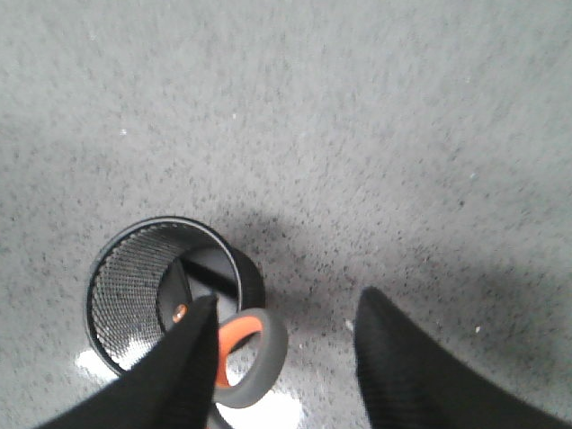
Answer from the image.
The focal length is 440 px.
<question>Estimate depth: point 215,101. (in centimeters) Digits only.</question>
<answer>36.3</answer>
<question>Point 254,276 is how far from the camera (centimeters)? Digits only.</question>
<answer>30.4</answer>
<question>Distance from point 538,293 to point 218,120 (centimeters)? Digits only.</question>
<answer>26.9</answer>
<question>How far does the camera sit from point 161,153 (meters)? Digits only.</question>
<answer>0.358</answer>
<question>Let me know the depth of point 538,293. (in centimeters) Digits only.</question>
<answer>30.4</answer>
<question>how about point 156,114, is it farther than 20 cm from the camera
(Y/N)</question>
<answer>Y</answer>
